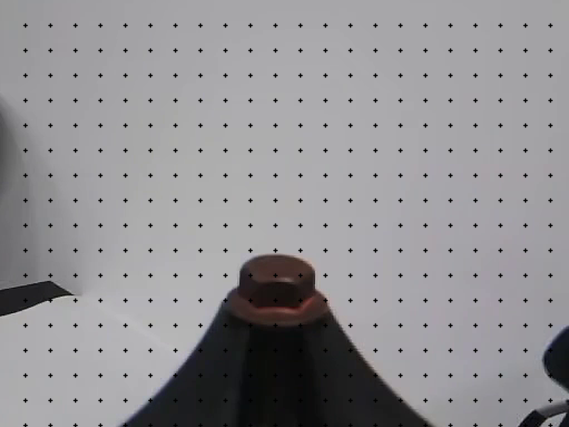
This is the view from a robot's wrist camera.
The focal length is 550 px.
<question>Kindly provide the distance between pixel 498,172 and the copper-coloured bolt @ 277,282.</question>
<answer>550mm</answer>
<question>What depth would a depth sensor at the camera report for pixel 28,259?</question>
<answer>870mm</answer>
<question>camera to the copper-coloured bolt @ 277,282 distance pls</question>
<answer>100mm</answer>
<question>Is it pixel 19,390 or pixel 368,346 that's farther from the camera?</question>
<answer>pixel 368,346</answer>
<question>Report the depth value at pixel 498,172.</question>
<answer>597mm</answer>
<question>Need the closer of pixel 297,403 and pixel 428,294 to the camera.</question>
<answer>pixel 297,403</answer>
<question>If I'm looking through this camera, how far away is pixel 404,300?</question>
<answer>653mm</answer>
